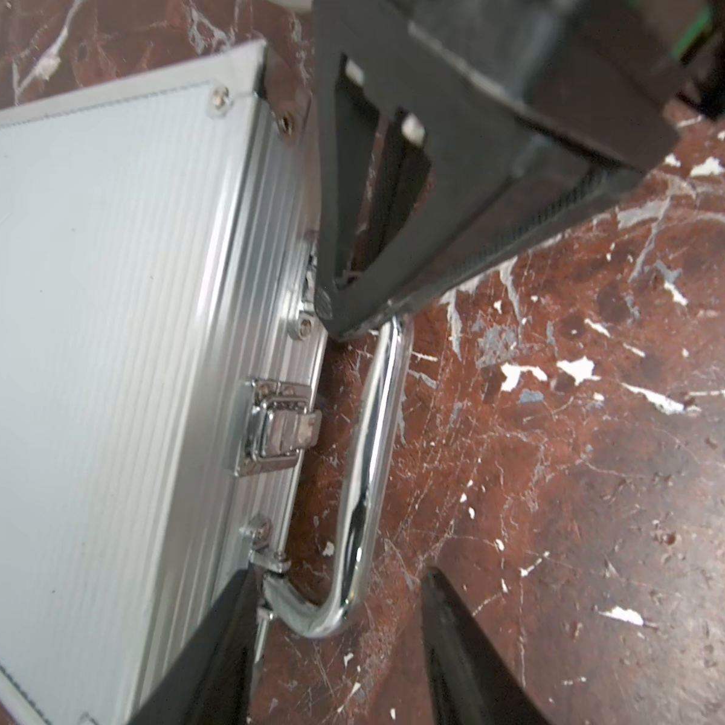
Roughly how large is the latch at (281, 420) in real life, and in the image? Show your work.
Actual span ≈ 2.9 cm
Endpoints: (274, 470), (288, 383)
Apparent span = √((288 − 274)² + (470 − 383)²) = 88 px
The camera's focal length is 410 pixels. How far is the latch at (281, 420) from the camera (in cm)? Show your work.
Depth = focal length × actual span ÷ apparent span = 410 × 2.9 ÷ 88 = 13.5 cm
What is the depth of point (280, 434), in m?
0.138
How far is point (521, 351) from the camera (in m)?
0.166
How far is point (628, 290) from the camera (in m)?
0.155
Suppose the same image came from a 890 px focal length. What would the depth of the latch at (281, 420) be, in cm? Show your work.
Depth = focal length × actual span ÷ apparent span = 890 × 2.9 ÷ 88 = 29.3 cm
